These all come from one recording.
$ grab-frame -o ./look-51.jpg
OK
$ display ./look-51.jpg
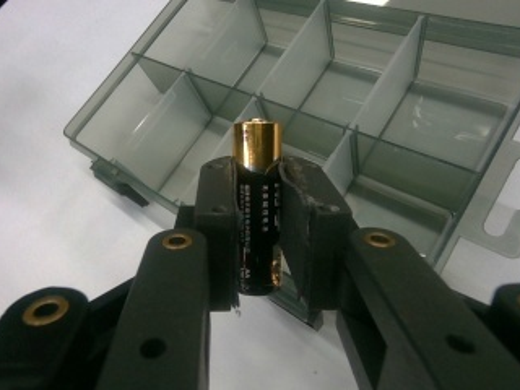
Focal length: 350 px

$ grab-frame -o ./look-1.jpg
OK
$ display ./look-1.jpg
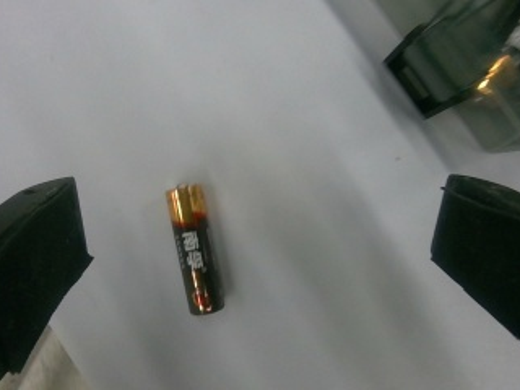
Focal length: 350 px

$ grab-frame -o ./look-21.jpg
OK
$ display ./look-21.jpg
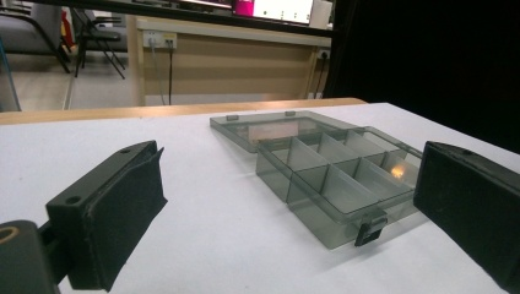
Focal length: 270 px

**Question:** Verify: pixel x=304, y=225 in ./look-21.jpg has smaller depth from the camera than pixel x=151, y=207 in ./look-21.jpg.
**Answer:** no

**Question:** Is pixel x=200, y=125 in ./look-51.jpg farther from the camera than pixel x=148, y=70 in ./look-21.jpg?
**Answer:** no

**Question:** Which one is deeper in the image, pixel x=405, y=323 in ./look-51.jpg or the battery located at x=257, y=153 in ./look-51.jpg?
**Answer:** the battery located at x=257, y=153 in ./look-51.jpg

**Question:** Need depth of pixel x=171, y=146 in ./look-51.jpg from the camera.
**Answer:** 20.2 cm

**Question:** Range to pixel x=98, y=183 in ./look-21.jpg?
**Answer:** 7.0 cm

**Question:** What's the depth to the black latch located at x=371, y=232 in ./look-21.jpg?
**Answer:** 22.3 cm

